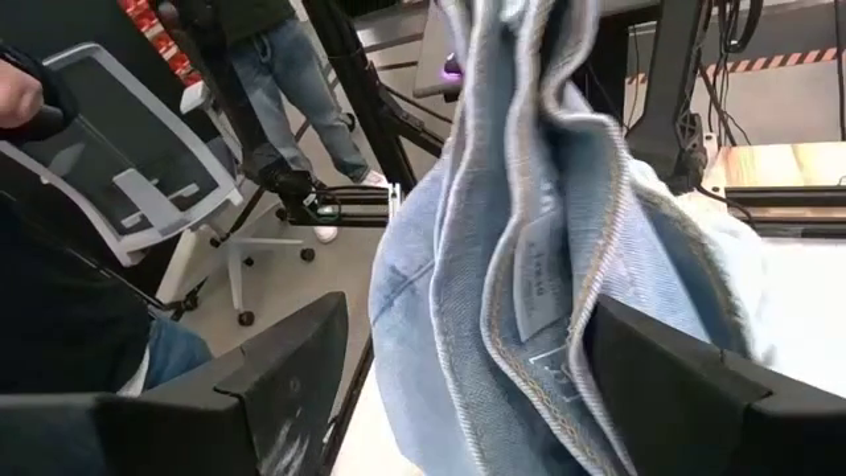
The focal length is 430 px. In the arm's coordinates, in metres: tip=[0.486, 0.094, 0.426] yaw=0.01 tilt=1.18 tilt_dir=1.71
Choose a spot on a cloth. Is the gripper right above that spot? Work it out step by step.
Cloth: pixel (530, 425)
Where the gripper would land: (467, 313)
Error right in the image ≈ 0.010 m
Error up in the image ≈ -0.018 m
Image right, in the arm's axes = (cos(yaw), sin(yaw)) = (cos(0.01), sin(0.01)) = (1.000, 0.010)
Image up, in the arm's axes = (-sin(yaw), cos(yaw)) = (-0.010, 1.000)
Move = error right * image right + error up * image up = 0.010 * (1.000, 0.010) + (-0.018) * (-0.010, 1.000) = (0.010, -0.018) m
New position = tip + move = (0.486, 0.094) + (0.010, -0.018) = (0.496, 0.076) m
Length of the move = sqrt(0.010^2 + (-0.018)^2) = 0.021 m
Lined up (within 0.02 m)? 0.021 >= 0.02, so no
